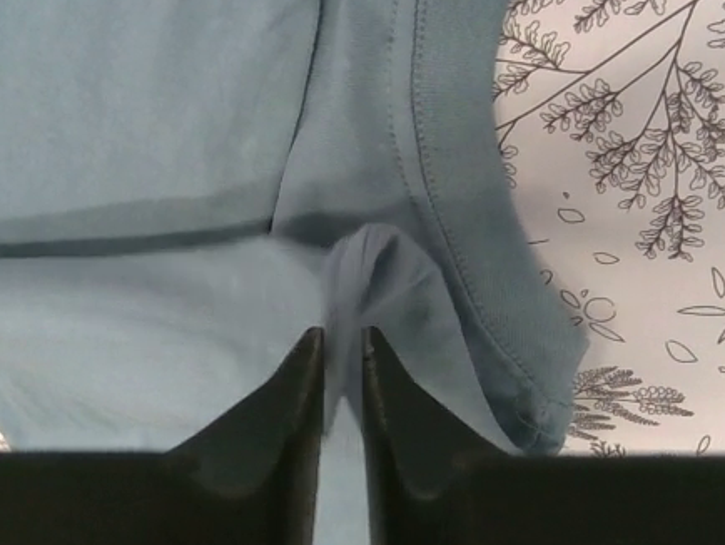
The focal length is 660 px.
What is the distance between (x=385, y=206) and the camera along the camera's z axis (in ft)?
0.633

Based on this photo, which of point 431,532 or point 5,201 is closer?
point 431,532

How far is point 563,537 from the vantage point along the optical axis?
0.104ft

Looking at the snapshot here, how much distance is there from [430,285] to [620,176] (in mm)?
57

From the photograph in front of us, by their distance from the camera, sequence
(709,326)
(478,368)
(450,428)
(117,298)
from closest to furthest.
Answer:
(450,428) < (709,326) < (478,368) < (117,298)

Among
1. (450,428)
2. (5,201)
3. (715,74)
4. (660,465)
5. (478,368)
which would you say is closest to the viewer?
(660,465)

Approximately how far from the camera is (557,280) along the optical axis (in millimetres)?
186

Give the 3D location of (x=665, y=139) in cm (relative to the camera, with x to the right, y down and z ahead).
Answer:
(7.4, -3.2, 16.0)

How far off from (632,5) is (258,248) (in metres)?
0.125

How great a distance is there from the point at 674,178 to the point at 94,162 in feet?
0.609

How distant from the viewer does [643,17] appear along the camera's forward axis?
5.92 inches

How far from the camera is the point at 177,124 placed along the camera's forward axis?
0.210 metres

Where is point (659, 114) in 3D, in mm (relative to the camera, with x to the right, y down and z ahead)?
(72, -38, 158)

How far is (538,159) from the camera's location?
17.3cm

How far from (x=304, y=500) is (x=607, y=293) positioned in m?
0.116

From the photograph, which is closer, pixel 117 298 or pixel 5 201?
pixel 117 298

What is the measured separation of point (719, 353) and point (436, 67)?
10.8cm

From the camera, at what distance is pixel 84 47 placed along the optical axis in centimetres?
21.0

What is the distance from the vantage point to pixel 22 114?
0.762 feet

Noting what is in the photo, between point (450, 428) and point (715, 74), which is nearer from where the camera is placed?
point (450, 428)

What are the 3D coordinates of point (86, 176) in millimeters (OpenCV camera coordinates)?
(-100, -35, 234)

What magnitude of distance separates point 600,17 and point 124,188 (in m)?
0.162

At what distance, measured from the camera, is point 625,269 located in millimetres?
178
